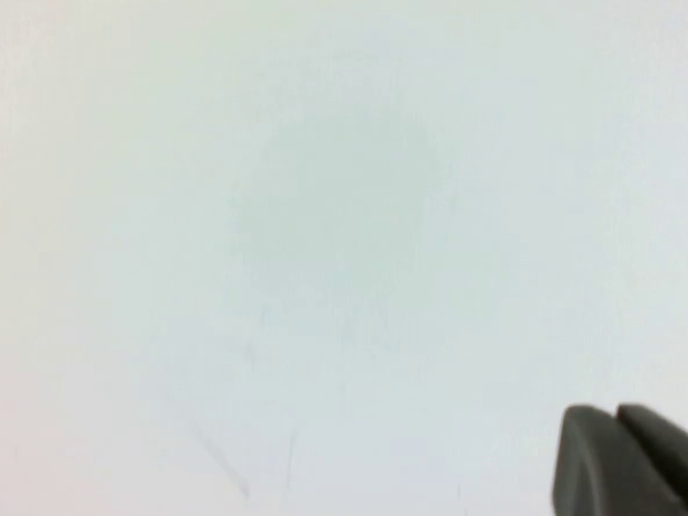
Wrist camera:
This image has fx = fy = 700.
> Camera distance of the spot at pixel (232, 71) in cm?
39.3
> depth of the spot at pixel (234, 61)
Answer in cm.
39.2
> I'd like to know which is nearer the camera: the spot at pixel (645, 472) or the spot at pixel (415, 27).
spot at pixel (645, 472)
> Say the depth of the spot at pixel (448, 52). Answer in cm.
38.0
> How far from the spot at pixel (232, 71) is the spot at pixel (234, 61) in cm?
0.5
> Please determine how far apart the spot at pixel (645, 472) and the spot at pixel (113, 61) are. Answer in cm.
37.8
